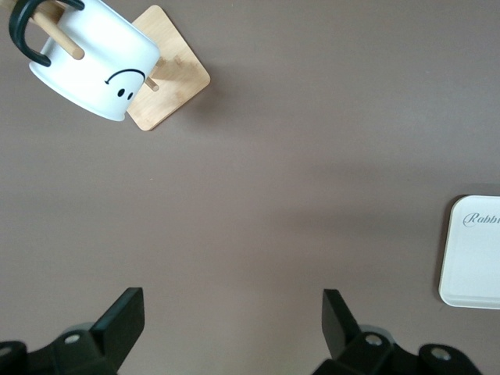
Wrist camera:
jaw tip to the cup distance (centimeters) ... 24
